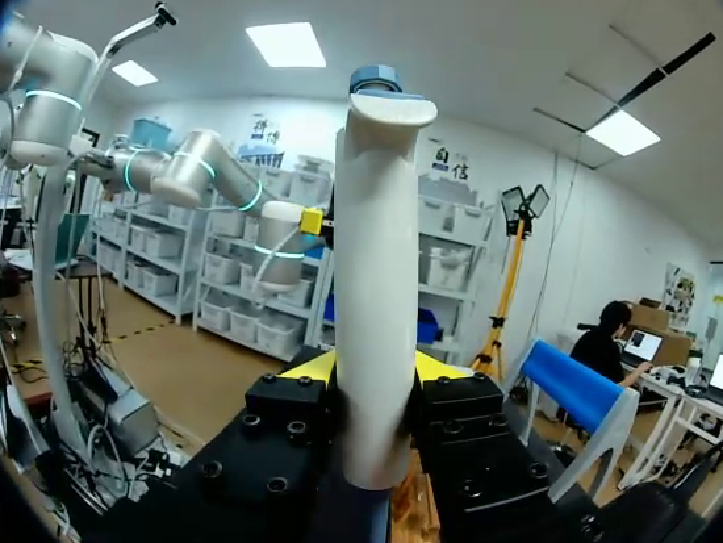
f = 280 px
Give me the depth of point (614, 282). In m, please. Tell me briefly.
The camera is 2.25 meters from point (614, 282).
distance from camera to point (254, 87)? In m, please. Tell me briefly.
Roughly 2.52 meters from the viewpoint.
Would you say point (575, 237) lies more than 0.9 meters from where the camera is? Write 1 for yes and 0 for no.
1
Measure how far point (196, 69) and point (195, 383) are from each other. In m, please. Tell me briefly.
About 3.15 meters.
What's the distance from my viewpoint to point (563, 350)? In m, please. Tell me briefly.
It's 2.04 meters away.
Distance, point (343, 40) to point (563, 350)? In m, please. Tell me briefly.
Roughly 3.31 meters in a straight line.
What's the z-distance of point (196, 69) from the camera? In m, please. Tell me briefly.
I'd say 2.09 meters.
